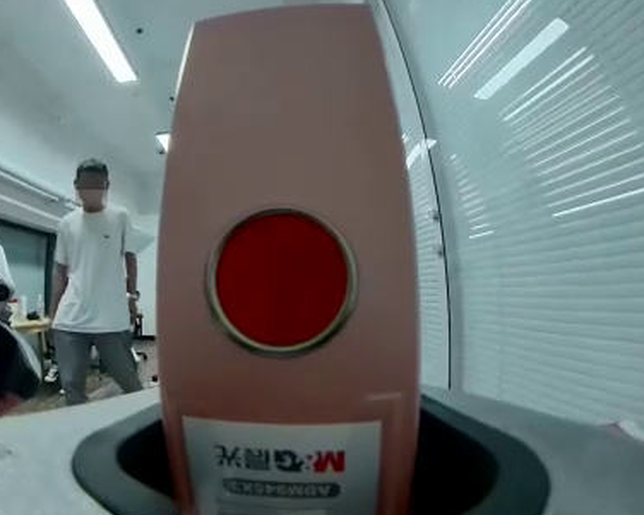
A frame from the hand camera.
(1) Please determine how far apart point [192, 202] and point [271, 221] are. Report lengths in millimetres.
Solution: That's roughly 23mm.
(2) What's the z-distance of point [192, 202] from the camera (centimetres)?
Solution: 6.5cm.
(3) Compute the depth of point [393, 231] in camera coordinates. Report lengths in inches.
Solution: Maybe 2.7in.
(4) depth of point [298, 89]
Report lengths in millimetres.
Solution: It's 70mm away.
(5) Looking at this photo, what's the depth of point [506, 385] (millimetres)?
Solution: 511mm, roughly.
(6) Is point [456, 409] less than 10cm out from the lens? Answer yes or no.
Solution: yes
